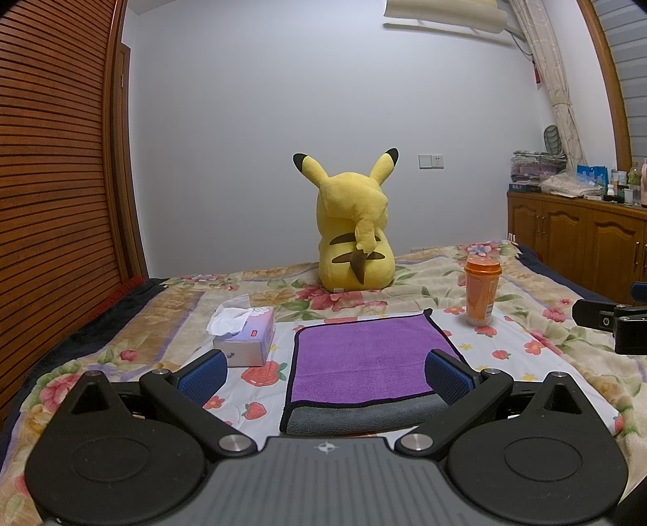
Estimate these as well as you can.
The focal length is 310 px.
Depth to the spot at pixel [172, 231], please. 1.868 m.
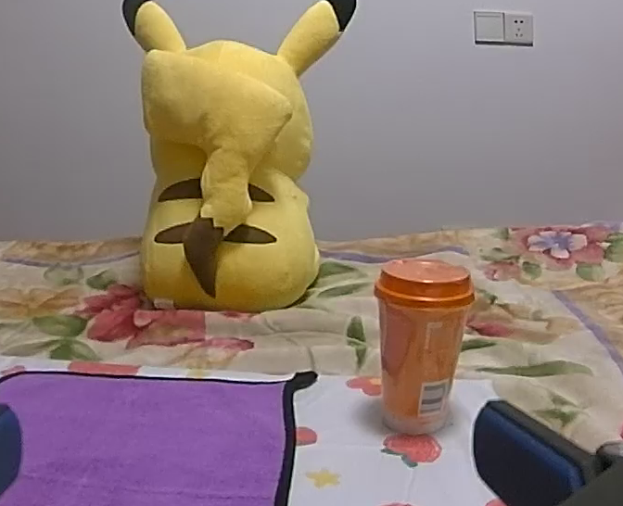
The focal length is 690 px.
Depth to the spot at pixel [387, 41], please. 1.800 m.
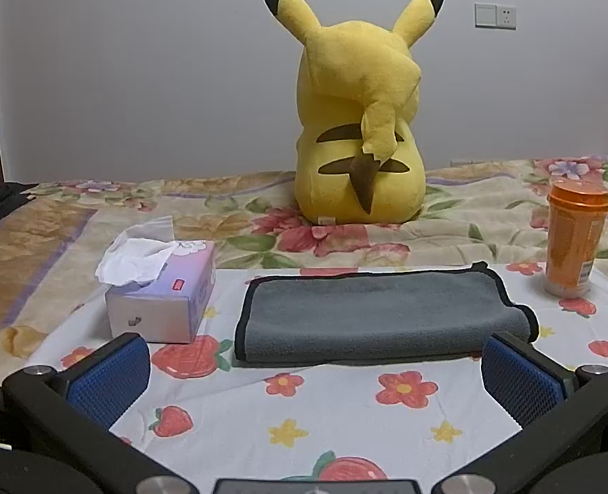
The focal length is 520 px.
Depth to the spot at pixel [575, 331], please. 0.507 m.
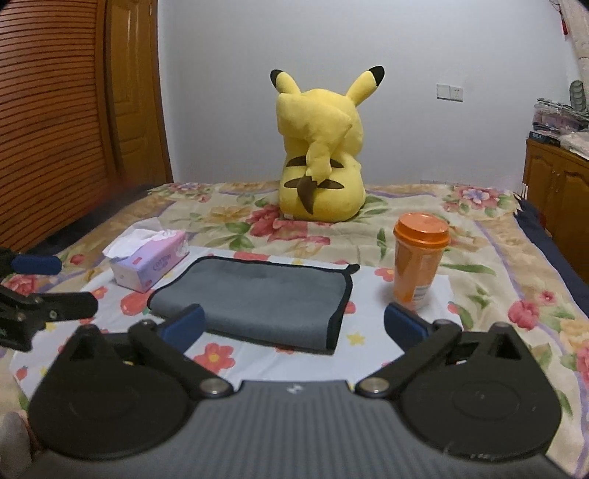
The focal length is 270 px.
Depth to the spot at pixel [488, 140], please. 1.305 m.
